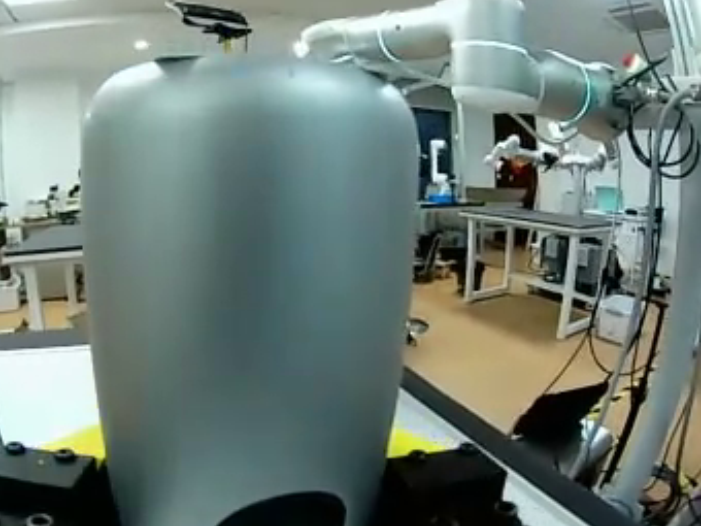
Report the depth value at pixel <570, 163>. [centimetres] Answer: 340.4 cm
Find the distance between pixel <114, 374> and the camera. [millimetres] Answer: 61 mm
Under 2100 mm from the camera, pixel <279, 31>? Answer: no
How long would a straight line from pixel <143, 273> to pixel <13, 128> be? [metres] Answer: 5.557 m
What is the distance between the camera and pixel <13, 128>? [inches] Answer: 148.8 in
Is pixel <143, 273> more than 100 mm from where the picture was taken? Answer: no
